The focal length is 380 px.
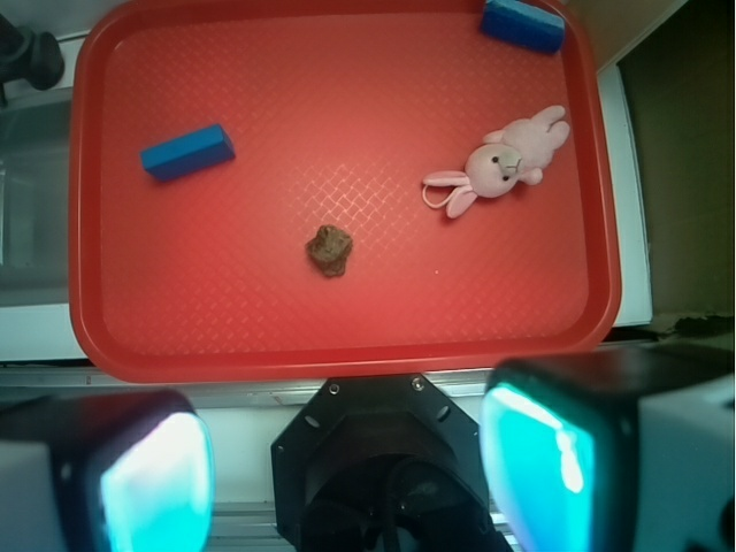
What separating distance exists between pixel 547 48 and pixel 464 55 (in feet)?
0.229

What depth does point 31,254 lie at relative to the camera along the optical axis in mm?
293

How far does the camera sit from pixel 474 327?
0.283 m

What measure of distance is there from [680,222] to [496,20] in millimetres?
210

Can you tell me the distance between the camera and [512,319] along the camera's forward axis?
28.4 centimetres

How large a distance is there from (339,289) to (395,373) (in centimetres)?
7.2

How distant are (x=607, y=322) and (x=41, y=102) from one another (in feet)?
1.614

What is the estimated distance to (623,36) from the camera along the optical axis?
0.256m

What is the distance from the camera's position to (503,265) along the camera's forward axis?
0.286 metres

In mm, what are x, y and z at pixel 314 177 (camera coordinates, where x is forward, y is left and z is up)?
(288, 27, 79)

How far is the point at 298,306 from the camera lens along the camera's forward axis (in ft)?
0.922

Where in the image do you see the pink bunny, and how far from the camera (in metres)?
(503, 167), 0.256 metres

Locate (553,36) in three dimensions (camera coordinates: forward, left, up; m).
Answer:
(0.283, -0.162, 0.195)

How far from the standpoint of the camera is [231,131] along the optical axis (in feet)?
0.948

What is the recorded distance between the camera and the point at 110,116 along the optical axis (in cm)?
28.8
